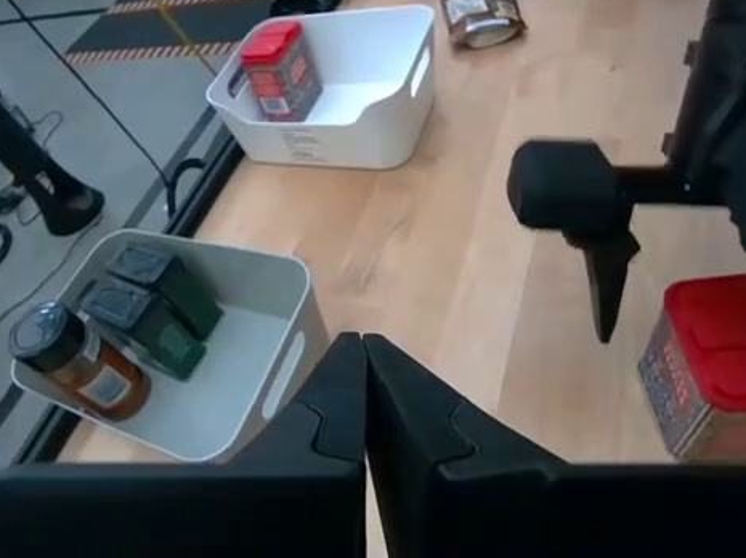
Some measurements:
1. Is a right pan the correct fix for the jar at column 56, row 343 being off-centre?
no
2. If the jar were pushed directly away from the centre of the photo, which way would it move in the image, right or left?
left
